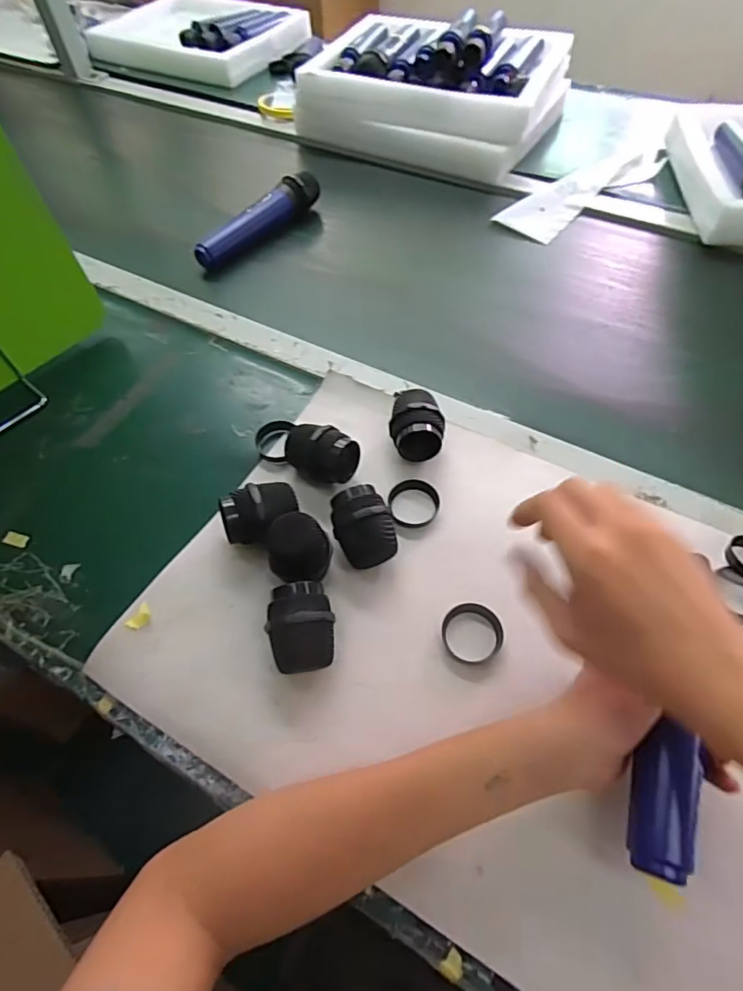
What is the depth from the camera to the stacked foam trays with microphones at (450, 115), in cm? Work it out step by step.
Opposite edges: (303, 64), (557, 122)
True size parallel to the image plane ≈ 40.4 cm
Apparent size = sqrt((557 - 303)^2 + (122 - 64)^2) = 261 px
Focal length ≈ 520 px
Distance from the camera = focal length * true size / apparent size = 520 * 40.4 / 261 = 80.5 cm
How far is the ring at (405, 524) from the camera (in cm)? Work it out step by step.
Opposite edges: (387, 504), (440, 504)
True size parallel to the image plane ≈ 4.5 cm
Apparent size = 440 - 387 = 53 px
Distance from the camera = focal length * true size / apparent size = 520 * 4.5 / 53 = 44.2 cm
